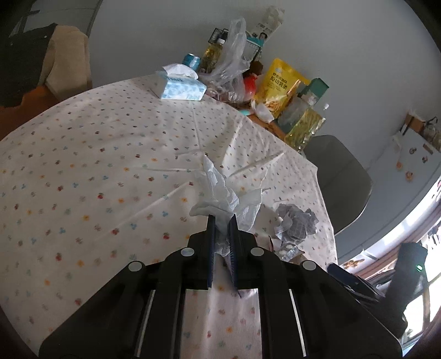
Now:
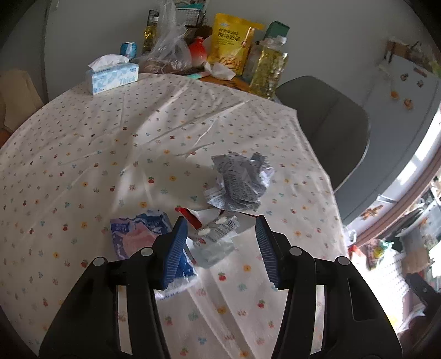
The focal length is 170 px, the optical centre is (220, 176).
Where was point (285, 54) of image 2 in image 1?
[324, 119]
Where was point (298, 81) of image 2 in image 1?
[322, 139]
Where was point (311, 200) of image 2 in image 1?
[323, 243]
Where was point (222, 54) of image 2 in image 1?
[269, 96]
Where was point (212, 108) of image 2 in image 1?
[264, 154]
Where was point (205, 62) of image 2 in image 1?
[252, 99]
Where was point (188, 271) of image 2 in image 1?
hidden
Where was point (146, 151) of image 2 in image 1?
[230, 184]
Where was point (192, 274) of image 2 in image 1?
hidden
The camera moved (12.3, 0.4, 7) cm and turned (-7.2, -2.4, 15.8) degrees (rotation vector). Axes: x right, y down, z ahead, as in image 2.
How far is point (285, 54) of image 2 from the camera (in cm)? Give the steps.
Same point in image 1: (324, 119)
Lens distortion: too large to triangulate
Estimated depth ≈ 39.9 cm
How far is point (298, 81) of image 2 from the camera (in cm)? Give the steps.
Same point in image 1: (322, 139)
Lens distortion: too large to triangulate
Estimated depth ≈ 62.0 cm
